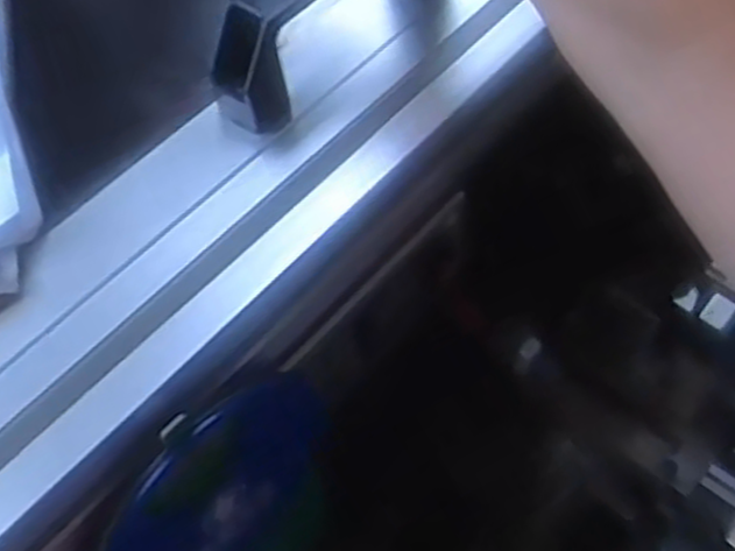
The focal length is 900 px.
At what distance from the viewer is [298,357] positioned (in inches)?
12.43

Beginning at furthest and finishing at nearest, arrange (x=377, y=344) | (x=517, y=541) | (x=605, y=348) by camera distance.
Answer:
(x=517, y=541) → (x=605, y=348) → (x=377, y=344)

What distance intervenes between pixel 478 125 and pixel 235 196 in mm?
93

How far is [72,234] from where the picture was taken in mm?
302

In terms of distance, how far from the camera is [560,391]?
19.02 inches

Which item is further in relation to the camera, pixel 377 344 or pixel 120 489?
pixel 377 344

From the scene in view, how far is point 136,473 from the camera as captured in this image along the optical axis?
27.9 centimetres

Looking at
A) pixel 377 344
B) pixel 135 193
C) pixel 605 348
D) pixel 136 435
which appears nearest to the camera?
pixel 136 435

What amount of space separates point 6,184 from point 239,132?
0.077 meters

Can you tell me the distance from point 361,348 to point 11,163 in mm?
139

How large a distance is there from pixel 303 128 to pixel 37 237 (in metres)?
0.097

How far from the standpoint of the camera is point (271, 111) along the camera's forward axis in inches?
12.39

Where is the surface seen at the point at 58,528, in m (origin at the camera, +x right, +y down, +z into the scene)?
(-0.089, 0.073, 0.268)

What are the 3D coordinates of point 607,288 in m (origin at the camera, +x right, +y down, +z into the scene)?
(0.121, 0.006, 0.446)

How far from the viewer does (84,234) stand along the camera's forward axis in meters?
0.302

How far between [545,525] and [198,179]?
38.7cm

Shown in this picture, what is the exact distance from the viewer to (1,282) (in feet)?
0.947

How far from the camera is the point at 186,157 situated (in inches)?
12.60

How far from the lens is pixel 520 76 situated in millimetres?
331

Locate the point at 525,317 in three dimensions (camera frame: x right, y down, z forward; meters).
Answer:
(0.085, 0.022, 0.475)

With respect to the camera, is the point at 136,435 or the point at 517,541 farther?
the point at 517,541

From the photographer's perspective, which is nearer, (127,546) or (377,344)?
(127,546)

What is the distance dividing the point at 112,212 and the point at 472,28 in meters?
0.144
